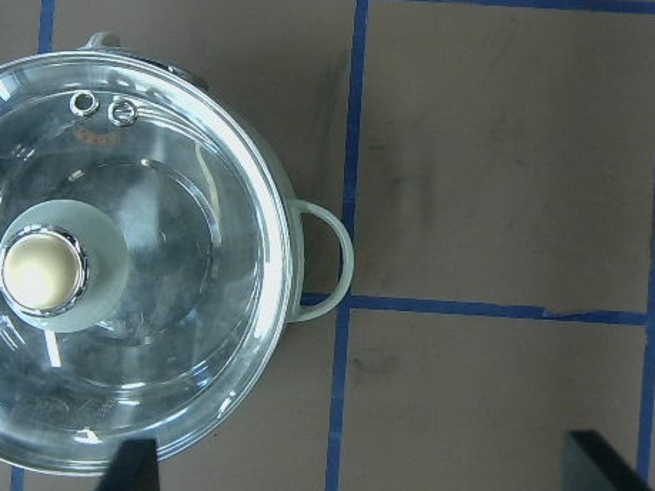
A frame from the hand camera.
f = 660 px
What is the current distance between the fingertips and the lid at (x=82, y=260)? 20.3 centimeters.
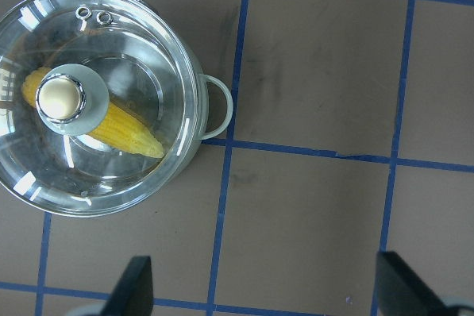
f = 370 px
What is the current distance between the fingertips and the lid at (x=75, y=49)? 38.3 centimeters.
